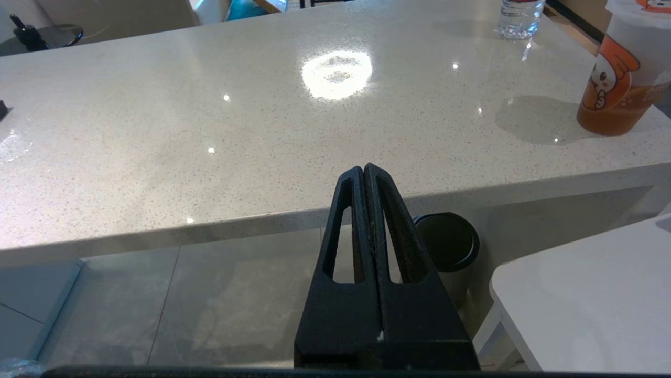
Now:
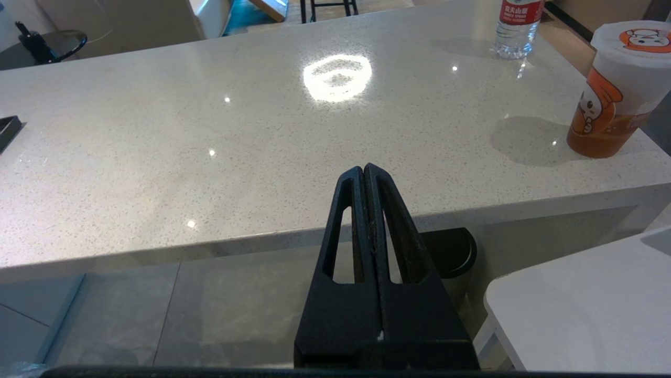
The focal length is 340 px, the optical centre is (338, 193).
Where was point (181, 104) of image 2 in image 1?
[172, 88]
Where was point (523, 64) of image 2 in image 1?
[528, 44]
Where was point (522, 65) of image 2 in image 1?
[527, 45]
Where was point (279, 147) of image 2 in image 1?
[273, 128]
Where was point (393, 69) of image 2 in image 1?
[393, 50]
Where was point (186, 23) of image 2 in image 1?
[184, 17]
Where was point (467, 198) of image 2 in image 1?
[472, 177]
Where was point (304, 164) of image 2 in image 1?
[299, 145]
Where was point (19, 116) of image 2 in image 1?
[5, 101]
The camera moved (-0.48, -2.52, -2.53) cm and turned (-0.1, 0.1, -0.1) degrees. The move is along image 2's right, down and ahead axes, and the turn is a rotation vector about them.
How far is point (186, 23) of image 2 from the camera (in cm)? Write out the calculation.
Match in image 1: (184, 17)
Lens distortion: small
With the camera's turn undone = (184, 17) rotated by (0.1, -0.1, 0.1) degrees = (183, 16)
Disparity in y = 16 - 23 = -7 px, too small to triangulate
Estimated depth ~ 204.3 cm
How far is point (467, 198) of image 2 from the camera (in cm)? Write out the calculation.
Match in image 1: (472, 177)
Lens distortion: small
With the camera's turn undone = (472, 177) rotated by (0.1, -0.1, 0.1) degrees = (471, 177)
Disparity in y = 177 - 198 = -21 px
Pixels from centre = 177 - 193 = -16 px
Depth = (focal length * move down - pixels from centre * move ahead) / disparity = (340 * (-2.52) - (-16) * (-2.53)) / (-21) = (-856.8 - 40.48) / (-21) = -897.28 / (-21) = 42.7 cm
